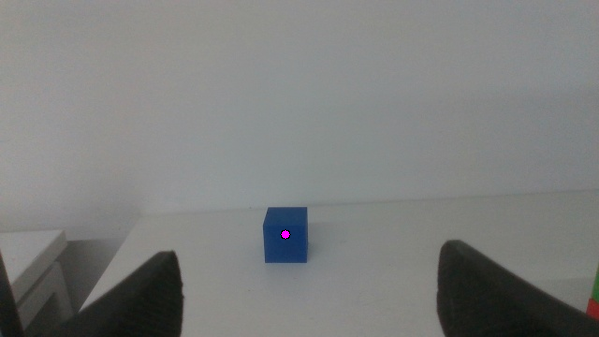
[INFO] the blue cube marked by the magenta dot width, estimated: 5 centimeters
